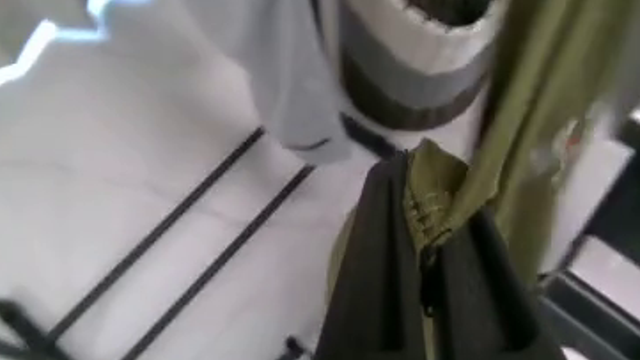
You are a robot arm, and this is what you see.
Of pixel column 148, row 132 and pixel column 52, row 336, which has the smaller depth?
Pixel column 52, row 336.
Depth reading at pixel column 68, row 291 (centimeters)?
113.3 centimetres.
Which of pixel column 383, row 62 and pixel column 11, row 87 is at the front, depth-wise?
Pixel column 383, row 62.
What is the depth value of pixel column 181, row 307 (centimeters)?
109.7 centimetres.
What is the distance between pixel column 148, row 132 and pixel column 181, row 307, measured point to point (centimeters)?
41.3 centimetres.
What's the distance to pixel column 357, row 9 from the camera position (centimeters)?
95.9 centimetres.
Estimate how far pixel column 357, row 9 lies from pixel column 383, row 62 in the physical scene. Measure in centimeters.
10.4 centimetres.
